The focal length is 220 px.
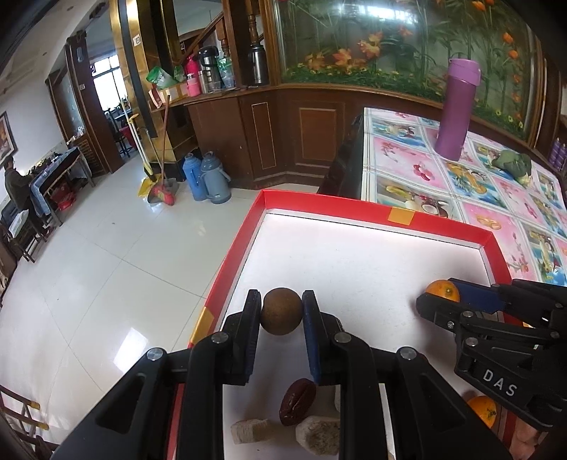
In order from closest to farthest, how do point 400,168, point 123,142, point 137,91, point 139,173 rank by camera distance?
point 400,168 < point 137,91 < point 139,173 < point 123,142

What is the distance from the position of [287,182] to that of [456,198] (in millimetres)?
1403

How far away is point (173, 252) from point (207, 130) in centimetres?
86.0

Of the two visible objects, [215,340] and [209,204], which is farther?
[209,204]

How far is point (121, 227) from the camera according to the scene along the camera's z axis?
5.006ft

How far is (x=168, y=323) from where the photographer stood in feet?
3.12

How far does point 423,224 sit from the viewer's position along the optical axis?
0.590 feet

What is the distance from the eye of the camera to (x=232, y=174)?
1551 millimetres

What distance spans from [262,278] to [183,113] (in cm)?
196.5

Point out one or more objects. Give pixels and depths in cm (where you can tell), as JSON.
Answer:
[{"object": "dark red date", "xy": [297, 402], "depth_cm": 9.5}, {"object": "red-rimmed white tray", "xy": [369, 211], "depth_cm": 18.8}, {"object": "purple flask", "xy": [457, 110]}, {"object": "white tiled floor", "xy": [89, 265]}, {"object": "round brown fruit", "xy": [282, 316], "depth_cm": 10.6}]

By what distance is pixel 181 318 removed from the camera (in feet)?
3.18

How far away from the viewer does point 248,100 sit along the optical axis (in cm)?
111.4

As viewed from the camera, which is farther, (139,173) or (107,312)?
(139,173)

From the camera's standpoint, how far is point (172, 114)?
4.689 ft

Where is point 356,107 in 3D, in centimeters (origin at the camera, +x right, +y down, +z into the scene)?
(43.1, -75.9, 103.4)

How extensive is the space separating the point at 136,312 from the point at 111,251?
71.8 centimetres

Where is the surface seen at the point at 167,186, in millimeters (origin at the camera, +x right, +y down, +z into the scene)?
(-990, -464, 1678)

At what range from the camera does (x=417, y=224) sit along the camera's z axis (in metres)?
0.18
